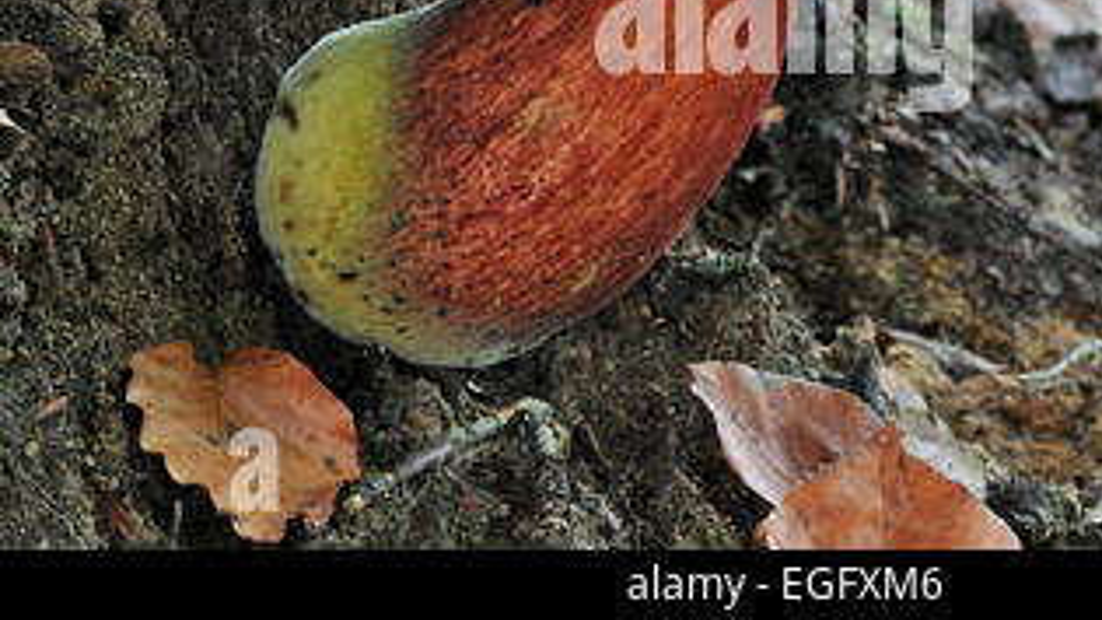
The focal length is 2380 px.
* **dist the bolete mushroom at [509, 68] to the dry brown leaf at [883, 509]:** 97 mm
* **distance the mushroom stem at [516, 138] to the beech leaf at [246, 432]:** 66 mm
